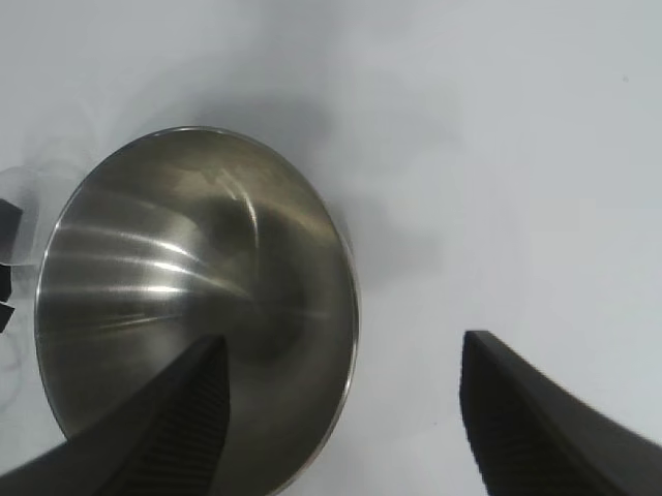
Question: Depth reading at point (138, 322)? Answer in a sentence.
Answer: Its depth is about 34.0 cm.

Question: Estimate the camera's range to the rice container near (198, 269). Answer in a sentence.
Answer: It's 35.7 cm away.

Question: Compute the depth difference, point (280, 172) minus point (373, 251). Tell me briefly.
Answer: Estimated -5.2 cm.

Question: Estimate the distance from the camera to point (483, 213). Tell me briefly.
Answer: 32.7 cm or so.

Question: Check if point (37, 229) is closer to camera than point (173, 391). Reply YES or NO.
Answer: NO

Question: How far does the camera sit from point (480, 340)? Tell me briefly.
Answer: 11.0 cm.

